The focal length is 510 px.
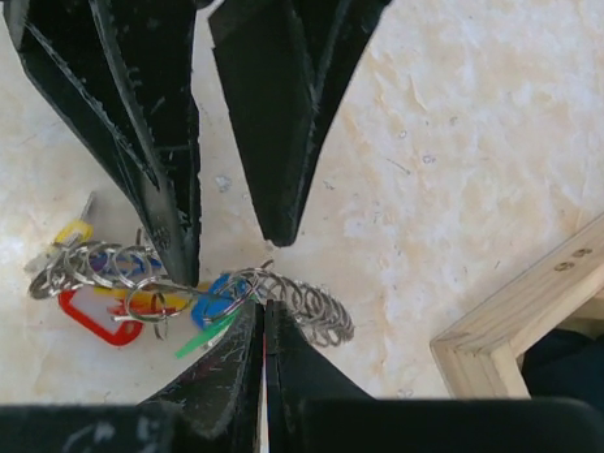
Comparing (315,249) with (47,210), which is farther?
(315,249)

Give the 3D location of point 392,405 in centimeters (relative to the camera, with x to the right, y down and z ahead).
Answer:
(0.6, 1.2, 3.4)

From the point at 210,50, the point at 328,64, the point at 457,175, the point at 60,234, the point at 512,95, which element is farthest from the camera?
the point at 512,95

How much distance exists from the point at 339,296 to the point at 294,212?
0.506ft

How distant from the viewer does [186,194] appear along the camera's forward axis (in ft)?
0.411

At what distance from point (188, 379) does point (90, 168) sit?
18.8 centimetres

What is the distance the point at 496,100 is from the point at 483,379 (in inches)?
7.98

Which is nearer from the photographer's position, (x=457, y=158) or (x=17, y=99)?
(x=17, y=99)

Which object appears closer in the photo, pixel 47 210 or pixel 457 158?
pixel 47 210

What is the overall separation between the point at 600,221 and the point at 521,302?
132 millimetres

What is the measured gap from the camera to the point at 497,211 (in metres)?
0.368

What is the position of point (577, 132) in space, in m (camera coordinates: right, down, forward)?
(0.221, -0.076, 0.418)

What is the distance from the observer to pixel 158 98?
4.07 inches

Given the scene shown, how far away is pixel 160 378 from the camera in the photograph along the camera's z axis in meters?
0.250

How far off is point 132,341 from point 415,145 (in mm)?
215

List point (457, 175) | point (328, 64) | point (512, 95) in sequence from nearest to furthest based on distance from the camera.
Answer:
point (328, 64) → point (457, 175) → point (512, 95)

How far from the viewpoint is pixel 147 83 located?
10.0 centimetres

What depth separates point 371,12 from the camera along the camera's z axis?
120 mm

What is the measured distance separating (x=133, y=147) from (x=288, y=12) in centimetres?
5.1

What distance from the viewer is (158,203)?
0.131m

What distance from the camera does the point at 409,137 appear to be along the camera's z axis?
0.339m

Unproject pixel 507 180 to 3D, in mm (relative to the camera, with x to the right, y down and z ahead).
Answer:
(148, -33, 376)

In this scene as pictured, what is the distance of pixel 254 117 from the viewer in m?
0.154
